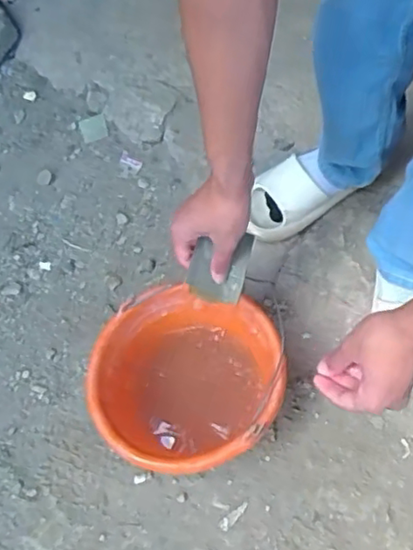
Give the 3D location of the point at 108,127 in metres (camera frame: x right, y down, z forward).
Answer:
(-0.171, -0.265, 1.124)

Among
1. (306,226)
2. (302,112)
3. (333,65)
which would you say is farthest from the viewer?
(302,112)

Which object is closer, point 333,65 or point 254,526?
point 333,65

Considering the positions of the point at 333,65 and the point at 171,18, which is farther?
the point at 171,18

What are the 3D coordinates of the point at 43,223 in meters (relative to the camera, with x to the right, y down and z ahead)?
(-0.271, -0.088, 1.072)

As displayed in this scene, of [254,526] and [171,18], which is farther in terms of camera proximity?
[171,18]

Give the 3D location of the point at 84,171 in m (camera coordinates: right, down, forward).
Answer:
(-0.210, -0.182, 1.105)

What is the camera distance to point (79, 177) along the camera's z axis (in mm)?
1103

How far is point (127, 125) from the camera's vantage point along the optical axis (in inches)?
44.01

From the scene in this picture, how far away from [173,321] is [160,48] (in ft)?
1.876

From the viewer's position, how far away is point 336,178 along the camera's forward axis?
3.038ft

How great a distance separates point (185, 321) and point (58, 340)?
23.4 centimetres

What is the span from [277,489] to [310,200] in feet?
1.435

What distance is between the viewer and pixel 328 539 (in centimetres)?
82.5

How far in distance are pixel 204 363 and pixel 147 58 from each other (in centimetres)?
59.0

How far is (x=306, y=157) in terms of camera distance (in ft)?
3.143

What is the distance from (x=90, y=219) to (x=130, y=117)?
0.202 m

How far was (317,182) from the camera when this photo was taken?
37.33 inches

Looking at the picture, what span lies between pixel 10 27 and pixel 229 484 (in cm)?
89.4

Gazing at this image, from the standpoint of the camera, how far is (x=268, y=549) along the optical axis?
0.824 meters

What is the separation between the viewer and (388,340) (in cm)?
49.3

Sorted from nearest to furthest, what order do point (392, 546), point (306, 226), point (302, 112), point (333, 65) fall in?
point (333, 65) < point (392, 546) < point (306, 226) < point (302, 112)

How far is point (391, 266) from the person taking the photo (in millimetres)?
835
